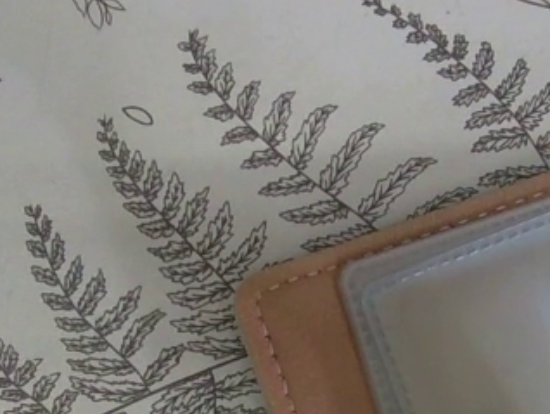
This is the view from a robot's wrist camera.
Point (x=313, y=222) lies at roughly 4 inches from the camera.
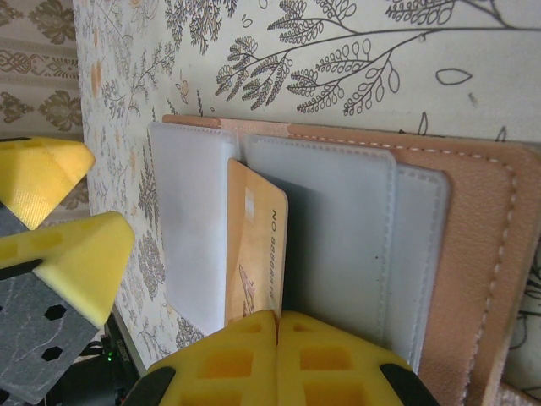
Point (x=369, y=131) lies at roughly 3 inches from the camera.
